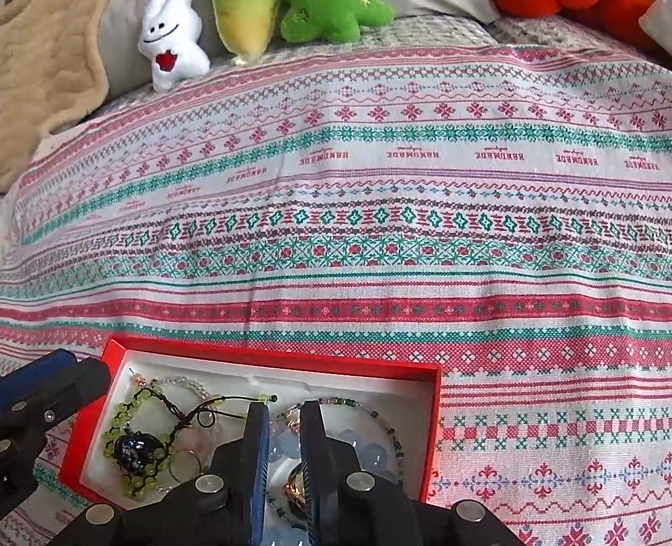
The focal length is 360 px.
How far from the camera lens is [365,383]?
0.478 feet

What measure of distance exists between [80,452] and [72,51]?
2.672 feet

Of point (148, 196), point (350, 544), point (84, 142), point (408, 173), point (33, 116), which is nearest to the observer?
point (350, 544)

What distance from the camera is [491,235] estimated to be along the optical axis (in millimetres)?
221

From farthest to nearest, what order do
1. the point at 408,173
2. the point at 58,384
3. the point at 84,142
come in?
1. the point at 84,142
2. the point at 408,173
3. the point at 58,384

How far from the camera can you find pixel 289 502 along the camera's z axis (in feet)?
0.41

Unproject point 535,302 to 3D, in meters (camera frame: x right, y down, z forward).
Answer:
(0.115, 0.013, 0.182)

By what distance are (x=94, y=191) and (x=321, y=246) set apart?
33.5 centimetres

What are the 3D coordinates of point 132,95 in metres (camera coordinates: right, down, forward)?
(-0.389, -0.377, 0.576)

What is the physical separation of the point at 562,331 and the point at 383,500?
0.521ft

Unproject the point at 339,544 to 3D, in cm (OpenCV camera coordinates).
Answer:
(0.3, 5.5, 5.8)

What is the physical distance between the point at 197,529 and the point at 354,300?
0.542 feet

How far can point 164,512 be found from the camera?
56 millimetres

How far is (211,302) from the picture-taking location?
0.775 feet

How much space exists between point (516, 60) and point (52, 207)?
2.025 feet

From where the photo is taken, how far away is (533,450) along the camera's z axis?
5.62 inches

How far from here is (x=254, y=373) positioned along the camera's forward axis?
0.16 m

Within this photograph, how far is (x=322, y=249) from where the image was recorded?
226mm

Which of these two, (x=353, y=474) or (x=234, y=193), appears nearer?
(x=353, y=474)

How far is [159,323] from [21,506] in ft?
0.68

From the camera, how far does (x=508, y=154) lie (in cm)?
25.5

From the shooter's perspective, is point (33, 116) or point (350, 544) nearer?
point (350, 544)

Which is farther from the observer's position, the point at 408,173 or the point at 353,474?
the point at 408,173
